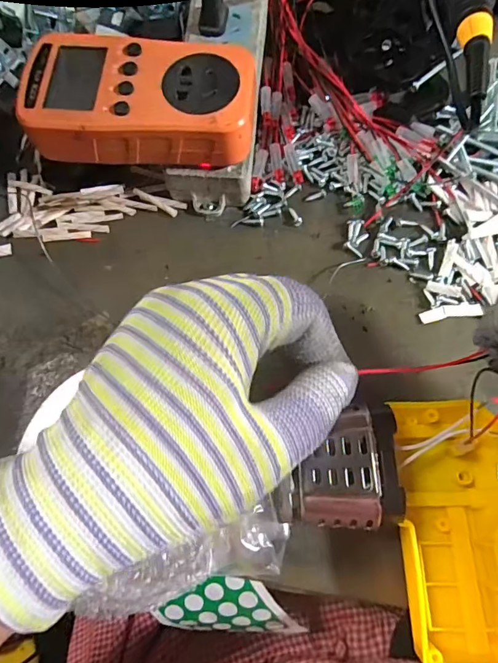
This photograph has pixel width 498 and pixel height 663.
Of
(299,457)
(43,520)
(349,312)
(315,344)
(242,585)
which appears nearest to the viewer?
(43,520)

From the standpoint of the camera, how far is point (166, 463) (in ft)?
0.43

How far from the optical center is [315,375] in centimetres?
16.8

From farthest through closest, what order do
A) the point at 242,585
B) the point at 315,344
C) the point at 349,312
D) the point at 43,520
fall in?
the point at 349,312
the point at 242,585
the point at 315,344
the point at 43,520

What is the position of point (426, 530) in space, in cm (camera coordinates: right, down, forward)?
(9.3, 10.4, 23.5)

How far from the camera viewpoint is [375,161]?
0.980 ft

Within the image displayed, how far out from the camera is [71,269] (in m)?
0.28

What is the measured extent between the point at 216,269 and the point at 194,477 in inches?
6.88

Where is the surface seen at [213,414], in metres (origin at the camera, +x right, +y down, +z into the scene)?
(-0.011, 0.025, 0.135)

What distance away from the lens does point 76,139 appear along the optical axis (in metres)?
0.25

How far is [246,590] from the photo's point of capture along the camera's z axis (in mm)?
237

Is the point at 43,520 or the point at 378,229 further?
the point at 378,229

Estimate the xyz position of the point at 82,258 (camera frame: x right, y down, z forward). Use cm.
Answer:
(-10.6, -4.6, 28.8)

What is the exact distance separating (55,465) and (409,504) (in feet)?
0.61

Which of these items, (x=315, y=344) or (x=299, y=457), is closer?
(x=299, y=457)

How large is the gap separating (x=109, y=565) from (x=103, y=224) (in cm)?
22.1

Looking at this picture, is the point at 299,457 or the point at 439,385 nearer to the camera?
the point at 299,457

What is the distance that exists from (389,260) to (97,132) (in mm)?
188

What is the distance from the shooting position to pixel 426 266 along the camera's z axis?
28.9 centimetres

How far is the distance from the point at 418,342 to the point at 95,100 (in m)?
0.23

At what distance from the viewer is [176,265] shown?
0.940 feet

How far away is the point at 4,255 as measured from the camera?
11.34 inches

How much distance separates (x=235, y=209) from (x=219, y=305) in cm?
17.4
